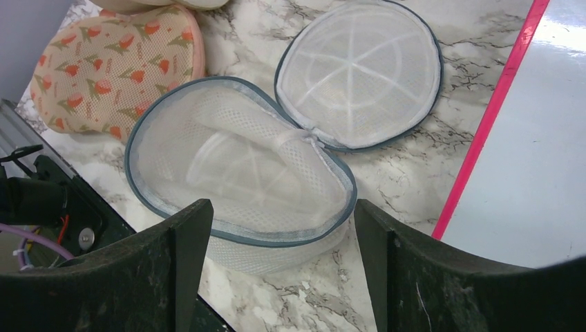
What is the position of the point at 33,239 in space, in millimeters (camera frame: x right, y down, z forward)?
(-373, 102, 422)

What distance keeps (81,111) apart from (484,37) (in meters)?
0.460

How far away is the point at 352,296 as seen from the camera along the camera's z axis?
267 mm

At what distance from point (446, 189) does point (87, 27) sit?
0.510m

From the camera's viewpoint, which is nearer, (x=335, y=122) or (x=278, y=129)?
(x=278, y=129)

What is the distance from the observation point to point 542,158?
0.155 m

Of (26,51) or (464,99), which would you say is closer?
(464,99)

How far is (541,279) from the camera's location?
0.042 m

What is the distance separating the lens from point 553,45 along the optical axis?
5.50 inches

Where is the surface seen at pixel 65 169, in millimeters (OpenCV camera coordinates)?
(-350, 2, 451)

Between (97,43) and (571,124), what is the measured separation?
1.660 ft

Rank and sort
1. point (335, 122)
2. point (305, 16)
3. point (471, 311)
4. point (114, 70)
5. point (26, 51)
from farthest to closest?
point (26, 51) → point (114, 70) → point (305, 16) → point (335, 122) → point (471, 311)

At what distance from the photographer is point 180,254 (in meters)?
0.108

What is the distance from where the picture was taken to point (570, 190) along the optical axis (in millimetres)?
153

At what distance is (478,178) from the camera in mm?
171

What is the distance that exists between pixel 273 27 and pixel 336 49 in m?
0.097

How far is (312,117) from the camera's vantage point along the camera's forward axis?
0.921ft

